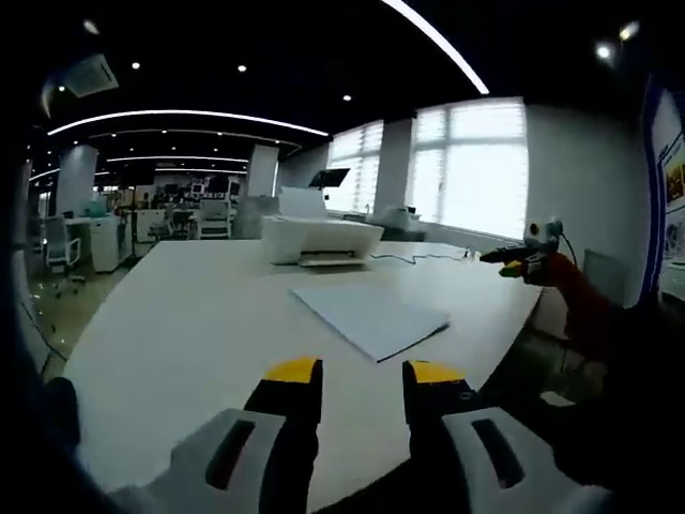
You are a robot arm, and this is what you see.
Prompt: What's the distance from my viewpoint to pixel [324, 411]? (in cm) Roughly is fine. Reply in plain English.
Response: Pixel [324, 411] appears at a camera distance of 19 cm.

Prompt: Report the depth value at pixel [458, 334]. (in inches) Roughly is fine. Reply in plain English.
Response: Pixel [458, 334] is at a depth of 15 in.

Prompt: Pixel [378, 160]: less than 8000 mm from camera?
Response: yes

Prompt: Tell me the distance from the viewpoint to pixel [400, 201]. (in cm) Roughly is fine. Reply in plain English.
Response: In camera coordinates, pixel [400, 201] has a depth of 330 cm.

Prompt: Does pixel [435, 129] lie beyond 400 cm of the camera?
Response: no

